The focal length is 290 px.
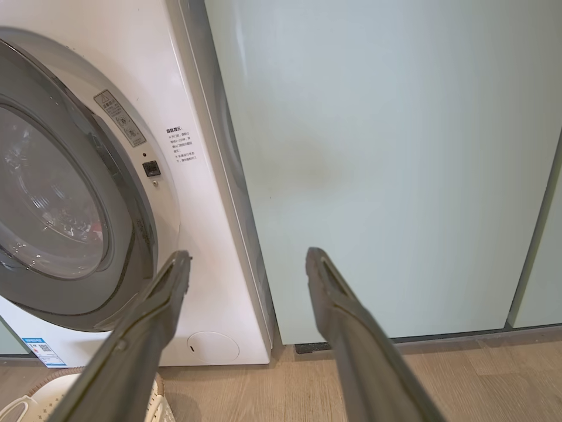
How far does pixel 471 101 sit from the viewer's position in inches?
14.51

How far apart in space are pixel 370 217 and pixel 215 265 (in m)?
0.256

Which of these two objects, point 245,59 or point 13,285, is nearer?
point 245,59

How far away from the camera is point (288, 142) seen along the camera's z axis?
1.257 ft

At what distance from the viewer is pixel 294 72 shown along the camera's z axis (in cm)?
34.5

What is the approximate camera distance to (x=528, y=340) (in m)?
0.617

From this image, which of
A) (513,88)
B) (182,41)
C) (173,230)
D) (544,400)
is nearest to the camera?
(182,41)

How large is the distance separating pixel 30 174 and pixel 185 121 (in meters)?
0.304

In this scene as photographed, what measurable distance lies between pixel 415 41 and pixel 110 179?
408 mm

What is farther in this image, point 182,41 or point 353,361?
point 182,41

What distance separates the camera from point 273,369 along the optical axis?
24.33 inches

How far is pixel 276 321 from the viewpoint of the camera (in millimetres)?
679

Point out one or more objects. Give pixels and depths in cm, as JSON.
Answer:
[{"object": "clothes", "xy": [91, 226], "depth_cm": 45.4}]

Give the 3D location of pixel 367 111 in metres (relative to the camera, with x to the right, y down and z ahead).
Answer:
(0.107, -0.124, 0.369)

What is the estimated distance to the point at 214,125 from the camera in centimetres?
37.4

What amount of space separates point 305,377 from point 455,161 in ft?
1.602

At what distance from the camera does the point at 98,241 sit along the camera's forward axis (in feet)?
1.517

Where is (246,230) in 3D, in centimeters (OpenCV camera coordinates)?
(-5.7, 3.2, 46.1)
